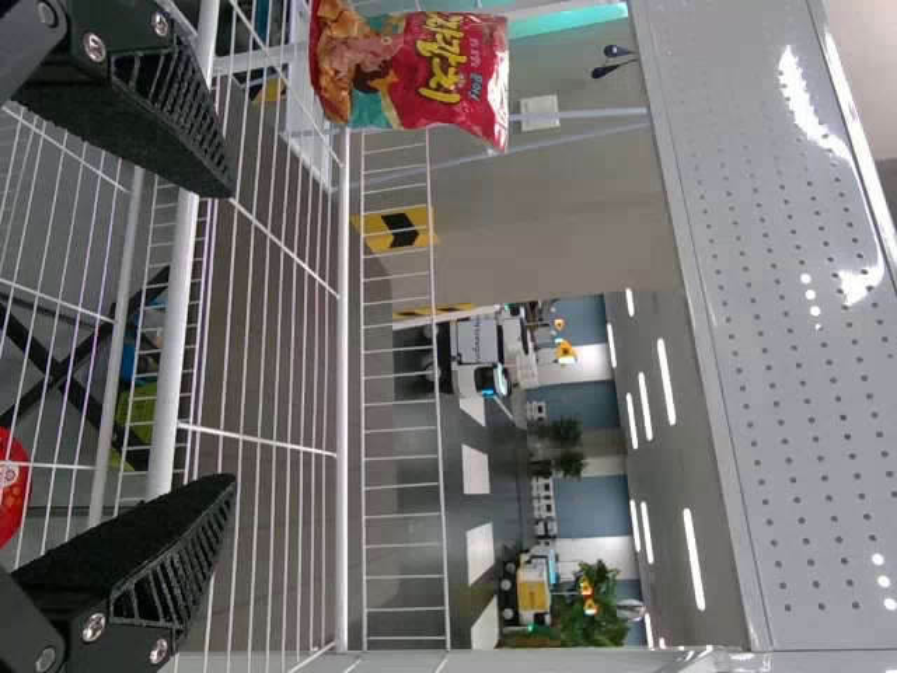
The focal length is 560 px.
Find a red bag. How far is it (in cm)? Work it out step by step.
Location: (418, 69)
Opposite edges: (311, 64), (506, 83)
Size in pixels = sqrt((506 - 311)^2 + (83 - 64)^2) = 196 px
Physical size ≈ 20.5 cm
Distance = focal length * physical size / size in pixels = 560 * 20.5 / 196 = 58.6 cm
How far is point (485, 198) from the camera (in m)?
1.711
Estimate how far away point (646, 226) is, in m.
1.776
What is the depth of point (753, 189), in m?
0.536
